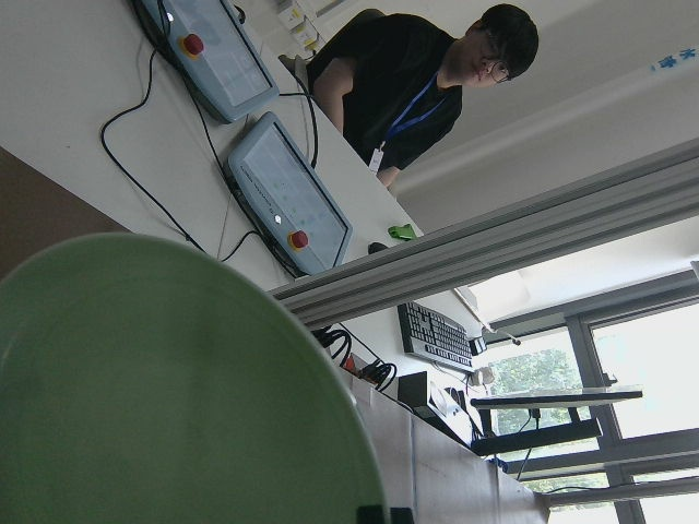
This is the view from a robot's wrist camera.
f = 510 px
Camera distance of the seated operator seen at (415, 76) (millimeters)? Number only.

1463

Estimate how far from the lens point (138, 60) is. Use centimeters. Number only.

72

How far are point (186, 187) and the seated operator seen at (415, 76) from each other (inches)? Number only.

38

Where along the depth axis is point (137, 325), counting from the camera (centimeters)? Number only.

20

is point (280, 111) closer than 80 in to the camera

Yep.

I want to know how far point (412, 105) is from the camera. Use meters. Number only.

1.52

